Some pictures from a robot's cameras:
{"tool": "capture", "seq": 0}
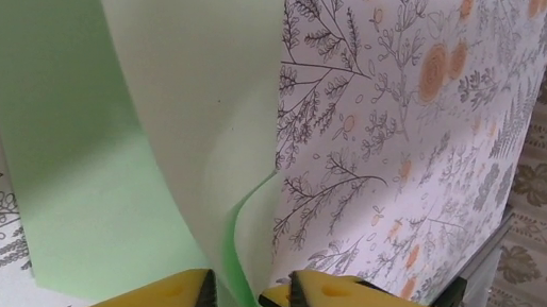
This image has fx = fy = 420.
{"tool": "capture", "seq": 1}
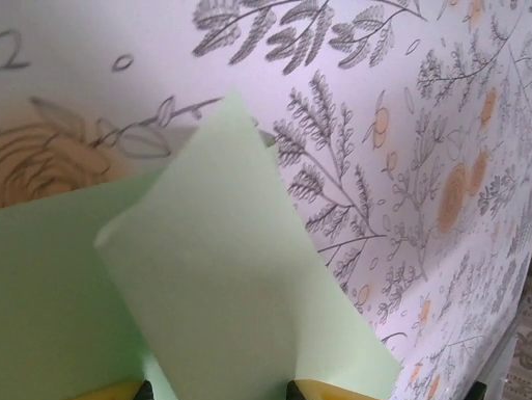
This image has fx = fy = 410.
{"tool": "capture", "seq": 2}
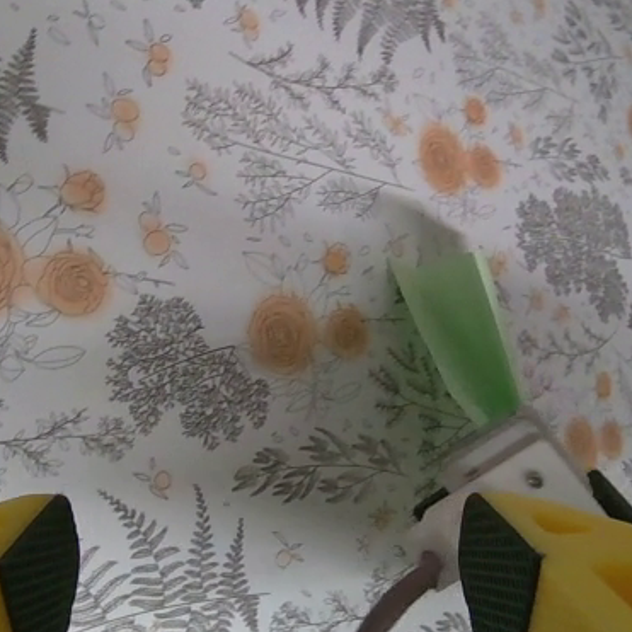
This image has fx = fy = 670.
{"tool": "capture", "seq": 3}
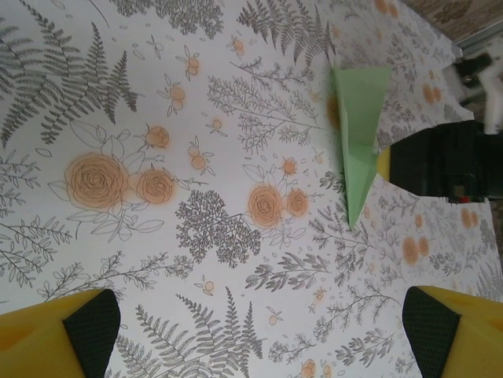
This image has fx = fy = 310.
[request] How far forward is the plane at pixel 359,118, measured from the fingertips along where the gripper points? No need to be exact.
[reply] 30 centimeters
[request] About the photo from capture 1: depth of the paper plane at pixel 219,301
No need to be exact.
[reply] 10 centimeters
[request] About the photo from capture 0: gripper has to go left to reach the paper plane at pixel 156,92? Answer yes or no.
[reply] Yes
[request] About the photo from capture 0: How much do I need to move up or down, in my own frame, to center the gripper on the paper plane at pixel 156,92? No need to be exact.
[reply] 3 centimeters up
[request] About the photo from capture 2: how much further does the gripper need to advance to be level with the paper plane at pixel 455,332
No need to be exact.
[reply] 24 centimeters
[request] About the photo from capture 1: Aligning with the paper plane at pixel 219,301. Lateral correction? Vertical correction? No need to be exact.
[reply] 0 centimeters to the left; 2 centimeters up
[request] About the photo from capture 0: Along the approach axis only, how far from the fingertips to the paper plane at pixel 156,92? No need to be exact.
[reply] 5 centimeters
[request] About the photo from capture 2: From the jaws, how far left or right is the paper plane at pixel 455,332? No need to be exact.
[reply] 11 centimeters to the right
